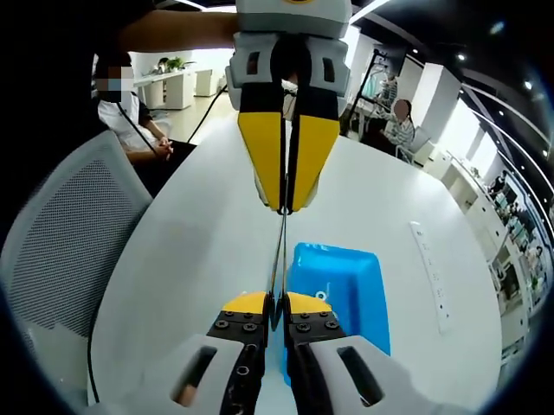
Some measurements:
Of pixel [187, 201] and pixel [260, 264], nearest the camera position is pixel [260, 264].
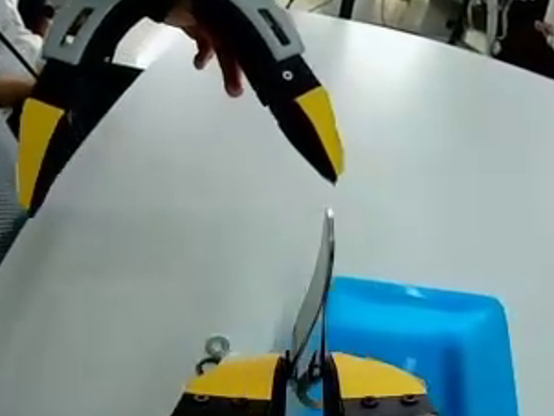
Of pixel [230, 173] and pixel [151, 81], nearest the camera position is pixel [230, 173].
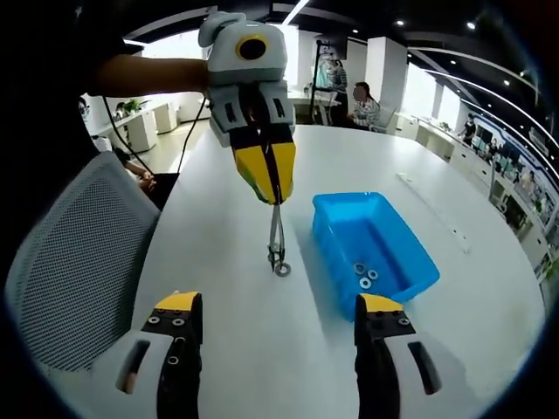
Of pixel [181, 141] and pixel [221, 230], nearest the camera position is pixel [221, 230].
